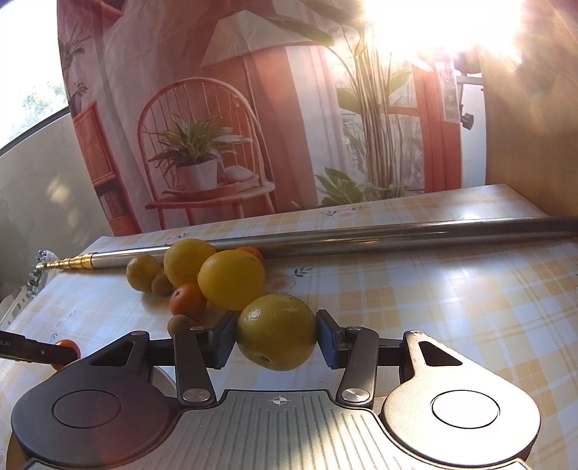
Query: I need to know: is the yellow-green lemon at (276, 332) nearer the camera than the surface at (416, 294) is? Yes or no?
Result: yes
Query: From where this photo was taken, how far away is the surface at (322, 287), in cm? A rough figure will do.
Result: Depth: 25 cm.
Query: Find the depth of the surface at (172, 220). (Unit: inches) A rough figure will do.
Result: Around 34 in.
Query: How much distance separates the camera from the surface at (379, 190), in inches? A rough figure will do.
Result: That's 25 in.
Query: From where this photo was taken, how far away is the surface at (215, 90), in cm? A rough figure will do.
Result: 59 cm.
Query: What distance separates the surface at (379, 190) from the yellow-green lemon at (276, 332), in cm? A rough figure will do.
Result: About 60 cm, straight-line.
